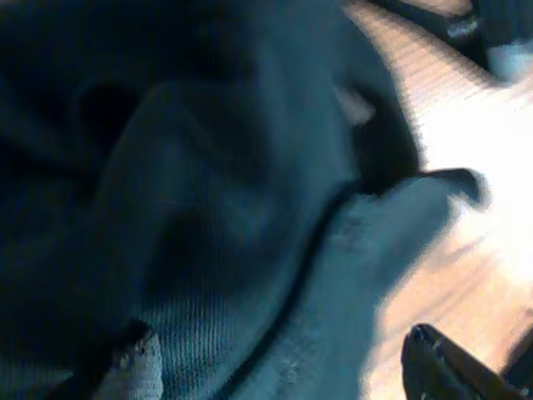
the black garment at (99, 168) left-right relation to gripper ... left
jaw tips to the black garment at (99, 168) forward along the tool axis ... 3in
